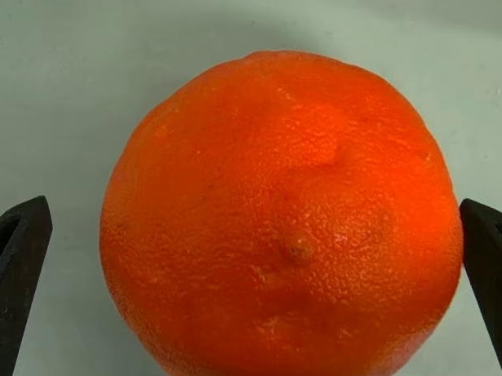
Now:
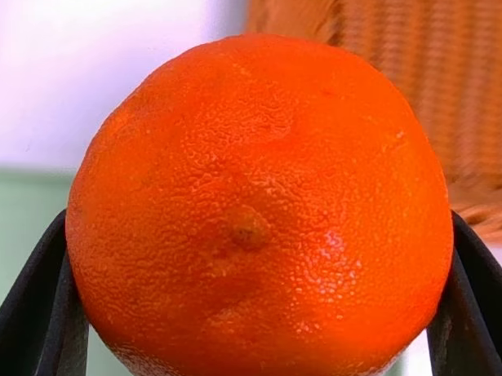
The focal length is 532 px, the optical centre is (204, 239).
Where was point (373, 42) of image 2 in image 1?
out of view
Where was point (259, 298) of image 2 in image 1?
moved
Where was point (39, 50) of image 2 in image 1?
out of view
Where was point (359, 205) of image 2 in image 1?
moved
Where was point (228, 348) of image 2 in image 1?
on the gripper
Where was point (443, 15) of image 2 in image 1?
out of view
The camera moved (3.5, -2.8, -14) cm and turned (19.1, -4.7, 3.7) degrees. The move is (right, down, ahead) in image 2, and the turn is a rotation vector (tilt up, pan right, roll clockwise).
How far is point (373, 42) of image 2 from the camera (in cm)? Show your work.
In image 1: out of view, so can't triangulate
Depth by eye ~ 29.7 cm
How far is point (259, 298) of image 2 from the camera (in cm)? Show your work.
In image 1: it moved, so can't triangulate
Depth by eye ~ 7.7 cm
